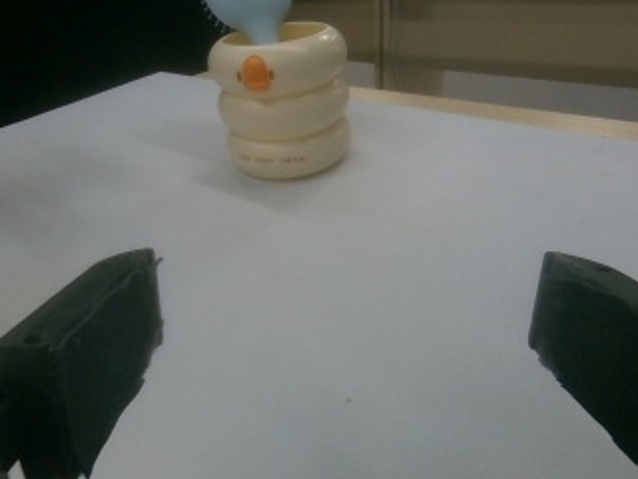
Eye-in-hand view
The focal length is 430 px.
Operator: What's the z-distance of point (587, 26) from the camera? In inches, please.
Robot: I'd say 53.8 inches.
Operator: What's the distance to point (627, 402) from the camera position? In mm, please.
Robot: The depth is 72 millimeters.
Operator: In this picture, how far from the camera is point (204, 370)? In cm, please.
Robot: It's roughly 19.8 centimeters from the lens.
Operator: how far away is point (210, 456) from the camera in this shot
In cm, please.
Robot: I'd estimate 16.5 centimeters.
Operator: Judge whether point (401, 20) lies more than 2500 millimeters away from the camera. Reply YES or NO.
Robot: NO
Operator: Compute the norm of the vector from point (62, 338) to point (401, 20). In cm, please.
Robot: Roughly 184.1 centimeters.
